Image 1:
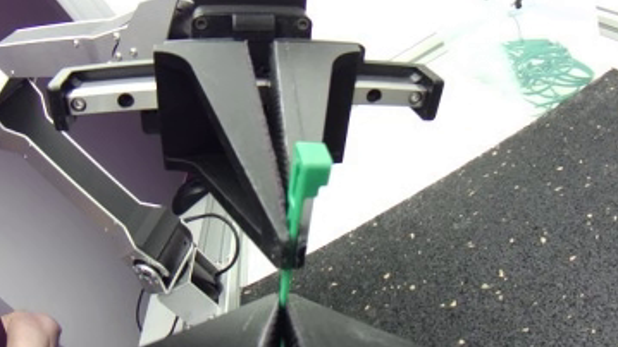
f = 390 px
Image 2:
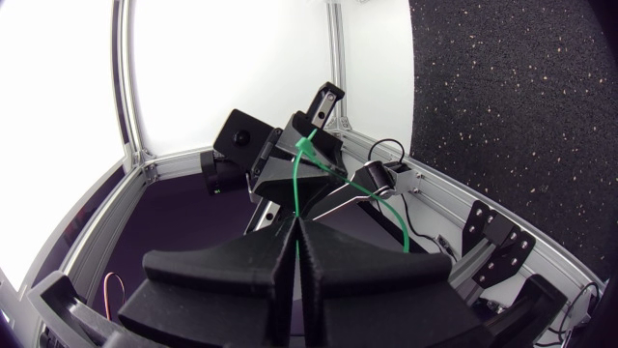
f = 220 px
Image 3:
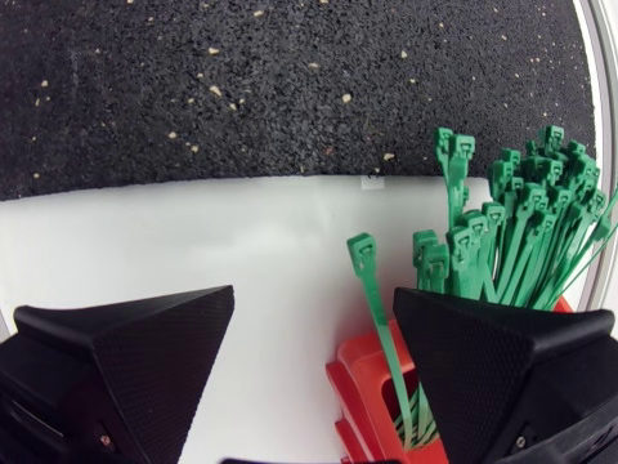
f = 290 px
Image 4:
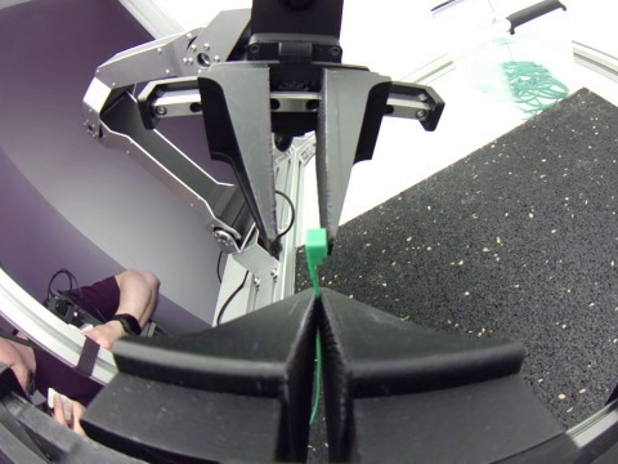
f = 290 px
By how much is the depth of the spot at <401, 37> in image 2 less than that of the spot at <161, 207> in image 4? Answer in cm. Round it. 109 cm.
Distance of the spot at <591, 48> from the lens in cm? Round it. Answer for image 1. 39 cm.
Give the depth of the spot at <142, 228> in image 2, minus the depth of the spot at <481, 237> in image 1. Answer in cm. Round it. 144 cm.
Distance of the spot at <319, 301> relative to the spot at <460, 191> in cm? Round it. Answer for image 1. 20 cm.
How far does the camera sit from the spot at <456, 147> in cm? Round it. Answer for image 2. 36 cm.
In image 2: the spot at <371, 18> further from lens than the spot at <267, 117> No.
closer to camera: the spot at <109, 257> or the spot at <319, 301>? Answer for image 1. The spot at <319, 301>.
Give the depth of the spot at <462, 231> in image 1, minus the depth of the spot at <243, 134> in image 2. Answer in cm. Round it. 17 cm.
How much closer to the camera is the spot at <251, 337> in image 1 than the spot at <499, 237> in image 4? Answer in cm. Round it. 21 cm.
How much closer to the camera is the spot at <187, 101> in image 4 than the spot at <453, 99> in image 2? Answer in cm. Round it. 22 cm.
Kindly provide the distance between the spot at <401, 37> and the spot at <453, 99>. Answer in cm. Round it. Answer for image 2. 22 cm.
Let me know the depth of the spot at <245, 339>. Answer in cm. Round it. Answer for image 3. 17 cm.
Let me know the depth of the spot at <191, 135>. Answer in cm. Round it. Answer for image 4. 207 cm.
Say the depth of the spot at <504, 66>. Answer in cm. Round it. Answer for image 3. 15 cm.
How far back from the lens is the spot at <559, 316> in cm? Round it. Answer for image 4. 18 cm.
